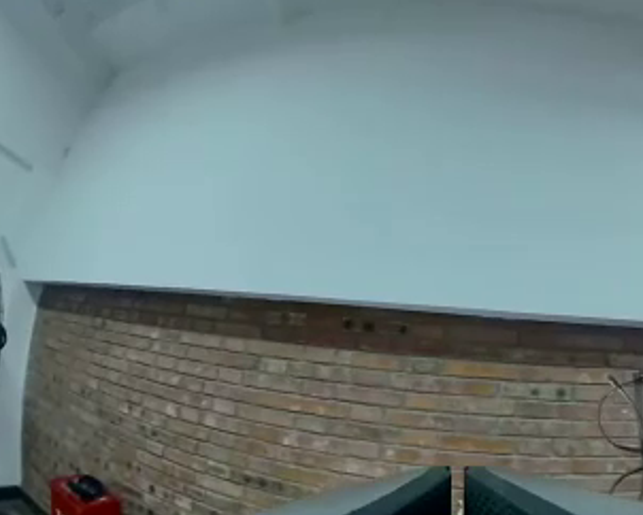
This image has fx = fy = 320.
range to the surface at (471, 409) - 0.81 m.
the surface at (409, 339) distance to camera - 0.98 m.
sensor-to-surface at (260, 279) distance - 1.13 m.
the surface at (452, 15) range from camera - 1.38 m.
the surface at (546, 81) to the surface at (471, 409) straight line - 1.30 m.
